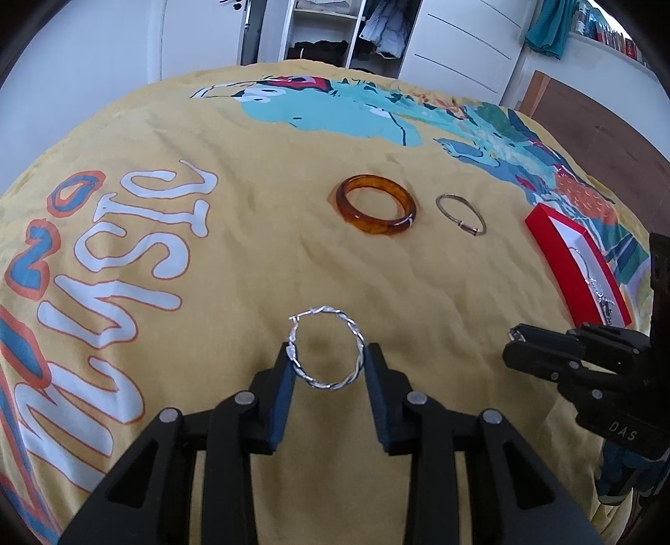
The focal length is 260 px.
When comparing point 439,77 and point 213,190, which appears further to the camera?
point 439,77

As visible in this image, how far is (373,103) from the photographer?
0.479 m

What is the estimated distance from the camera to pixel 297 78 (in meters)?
0.535

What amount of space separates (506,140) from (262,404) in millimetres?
1061

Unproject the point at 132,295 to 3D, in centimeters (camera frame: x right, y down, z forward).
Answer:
(-12.0, 0.8, 12.1)

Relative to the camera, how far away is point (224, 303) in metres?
0.137

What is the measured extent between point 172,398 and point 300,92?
579 millimetres

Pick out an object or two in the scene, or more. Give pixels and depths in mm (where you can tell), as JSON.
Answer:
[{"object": "amber bangle", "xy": [375, 204]}, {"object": "thin metal bangle", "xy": [460, 214]}, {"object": "red box", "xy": [561, 251]}, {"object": "yellow bedspread", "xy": [260, 260], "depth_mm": 164}]

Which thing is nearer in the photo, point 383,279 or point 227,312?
point 227,312

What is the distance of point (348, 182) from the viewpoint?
22.9cm

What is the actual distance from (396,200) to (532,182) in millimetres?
471

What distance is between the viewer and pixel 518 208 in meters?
0.303

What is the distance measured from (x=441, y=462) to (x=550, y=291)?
0.277m

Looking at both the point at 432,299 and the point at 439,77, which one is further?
the point at 439,77

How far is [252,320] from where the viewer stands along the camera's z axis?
0.136m

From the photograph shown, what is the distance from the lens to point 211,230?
17.0cm

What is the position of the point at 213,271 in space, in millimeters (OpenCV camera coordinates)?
(-74, -7, 149)

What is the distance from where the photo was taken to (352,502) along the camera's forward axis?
8.6 centimetres
